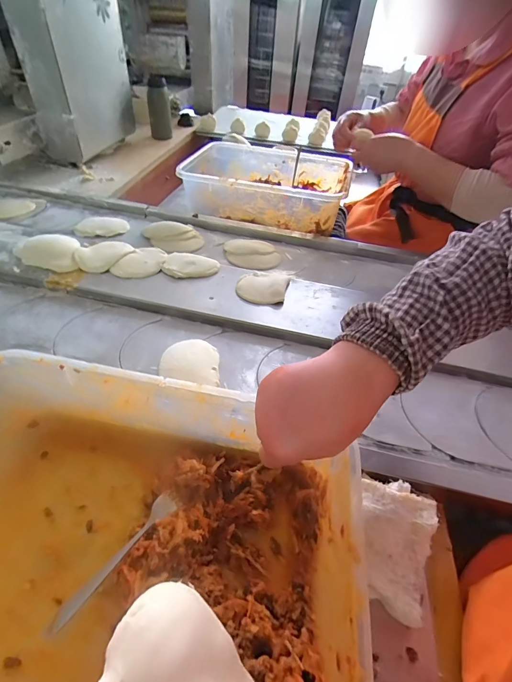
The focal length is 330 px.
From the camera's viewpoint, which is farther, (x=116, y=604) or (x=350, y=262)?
(x=350, y=262)

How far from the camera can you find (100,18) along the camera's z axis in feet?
2.705

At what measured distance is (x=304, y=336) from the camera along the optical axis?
51.3cm

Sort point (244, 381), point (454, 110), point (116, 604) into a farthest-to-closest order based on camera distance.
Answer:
point (454, 110) → point (244, 381) → point (116, 604)

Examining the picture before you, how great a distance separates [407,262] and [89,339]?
0.635 metres

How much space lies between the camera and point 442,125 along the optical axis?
713mm

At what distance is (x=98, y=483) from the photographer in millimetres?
378

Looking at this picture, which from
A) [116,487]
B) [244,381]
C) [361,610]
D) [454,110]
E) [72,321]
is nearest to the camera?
[361,610]

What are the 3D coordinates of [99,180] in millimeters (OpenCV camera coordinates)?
(-401, -413, 853)

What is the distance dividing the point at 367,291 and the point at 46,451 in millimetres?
542

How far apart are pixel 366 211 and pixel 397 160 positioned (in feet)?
0.843

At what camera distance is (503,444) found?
0.426 meters

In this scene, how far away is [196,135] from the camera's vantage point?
1.222 meters

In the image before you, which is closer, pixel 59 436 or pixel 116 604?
pixel 116 604

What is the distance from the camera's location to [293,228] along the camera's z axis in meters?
0.758

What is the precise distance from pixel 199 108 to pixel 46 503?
154.8 centimetres

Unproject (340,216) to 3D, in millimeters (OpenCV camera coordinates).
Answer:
(223, -329, 878)

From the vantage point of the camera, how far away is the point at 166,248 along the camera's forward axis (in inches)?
25.94

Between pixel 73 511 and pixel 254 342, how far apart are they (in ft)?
1.006

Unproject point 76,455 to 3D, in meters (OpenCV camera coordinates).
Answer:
(-0.213, 0.136, 0.396)

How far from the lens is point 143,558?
0.999 ft

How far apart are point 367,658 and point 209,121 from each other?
142.1 centimetres

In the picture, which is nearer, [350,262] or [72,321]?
[72,321]
